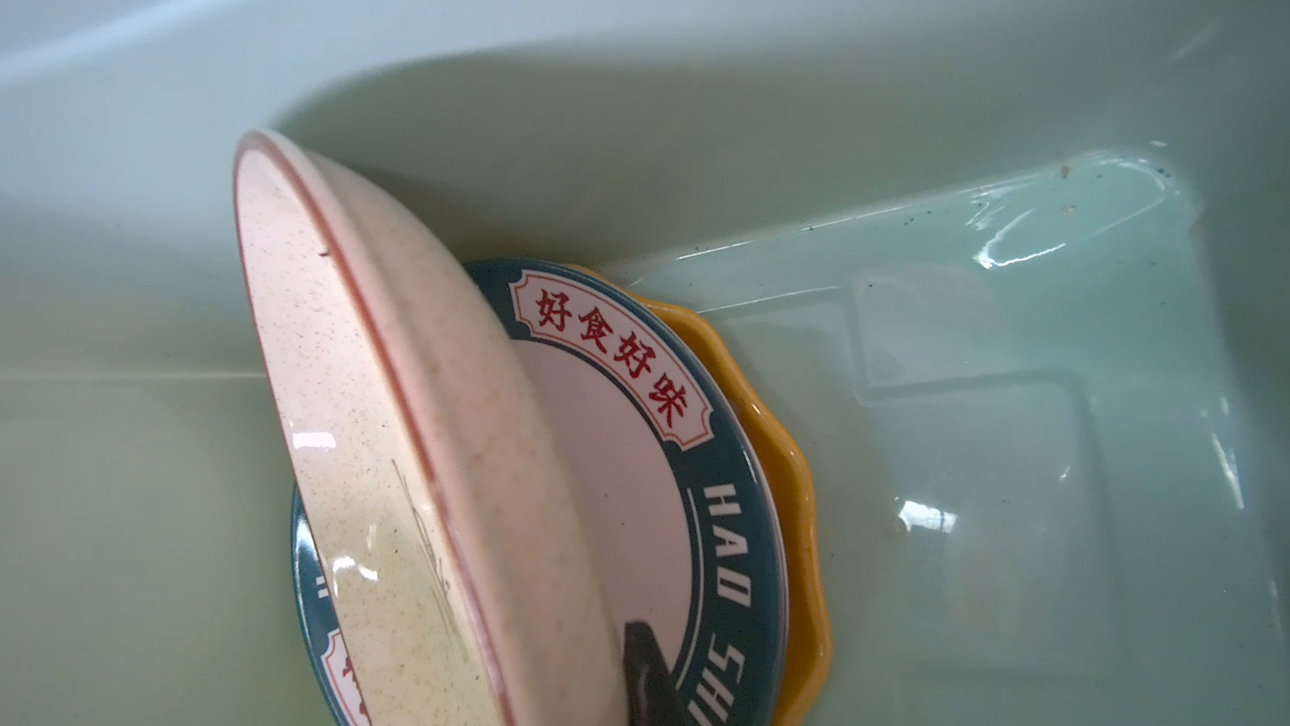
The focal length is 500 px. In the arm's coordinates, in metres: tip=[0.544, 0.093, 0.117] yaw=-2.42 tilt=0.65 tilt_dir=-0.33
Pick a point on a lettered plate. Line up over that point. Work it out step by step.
Lettered plate: at (722, 529)
Going straight down, the gripper lands at: (651, 568)
Error right in the image ≈ 0.020 m
Error up in the image ≈ 0.013 m
Image right, in the arm's axes = (cos(yaw), sin(yaw)) = (cos(-2.42), sin(-2.42)) = (-0.751, -0.661)
Image up, in the arm's axes = (-sin(yaw), cos(yaw)) = (0.661, -0.751)
Move = error right × image right + error up × image up = 0.020 × (-0.751, -0.661) + 0.013 × (0.661, -0.751) = (-0.006, -0.023) m
Goal = tip + move = (0.544, 0.093) + (-0.006, -0.023) = (0.538, 0.070) m
Length of the move = √((-0.006)² + (-0.023)²) = 0.024 m
Lined up already (within 0.02 m)? 0.024 ≥ 0.02, so no
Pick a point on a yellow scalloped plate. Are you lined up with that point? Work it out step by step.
Yellow scalloped plate: at (802, 559)
Going straight down, the gripper lands at: (651, 568)
Error right in the image ≈ 0.041 m
Error up in the image ≈ 0.003 m
Image right, in the arm's axes = (cos(yaw), sin(yaw)) = (cos(-2.42), sin(-2.42)) = (-0.751, -0.661)
Image up, in the arm's axes = (-sin(yaw), cos(yaw)) = (0.661, -0.751)
Move = error right × image right + error up × image up = 0.041 × (-0.751, -0.661) + 0.003 × (0.661, -0.751) = (-0.029, -0.029) m
Goal = tip + move = (0.544, 0.093) + (-0.029, -0.029) = (0.515, 0.064) m
Length of the move = √((-0.029)² + (-0.029)²) = 0.041 m
Lined up (within 0.02 m)? 0.041 ≥ 0.02, so no
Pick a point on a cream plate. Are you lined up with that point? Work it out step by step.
Cream plate: at (369, 444)
Going straight down, the gripper lands at: (651, 568)
Error right in the image ≈ -0.089 m
Error up in the image ≈ 0.034 m
Image right, in the arm's axes = (cos(yaw), sin(yaw)) = (cos(-2.42), sin(-2.42)) = (-0.751, -0.661)
Image up, in the arm's axes = (-sin(yaw), cos(yaw)) = (0.661, -0.751)
Move = error right × image right + error up × image up = -0.089 × (-0.751, -0.661) + 0.034 × (0.661, -0.751) = (0.089, 0.033) m
Goal = tip + move = (0.544, 0.093) + (0.089, 0.033) = (0.633, 0.126) m
Length of the move = √(0.089² + 0.033²) = 0.095 m
Lined up (within 0.02 m)? 0.095 ≥ 0.02, so no
